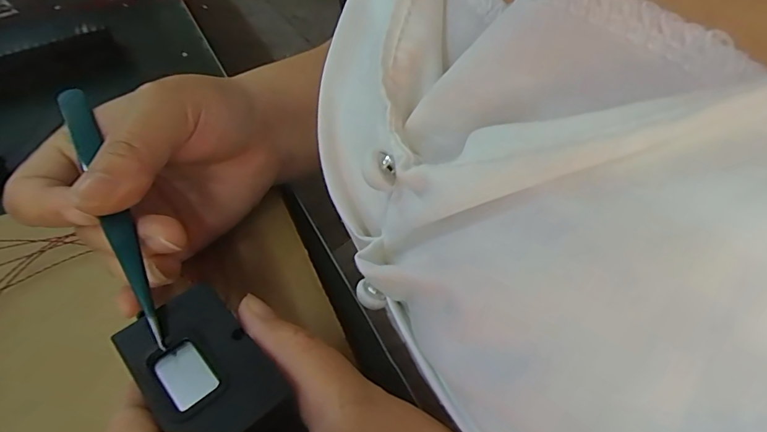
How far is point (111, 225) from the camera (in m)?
0.160
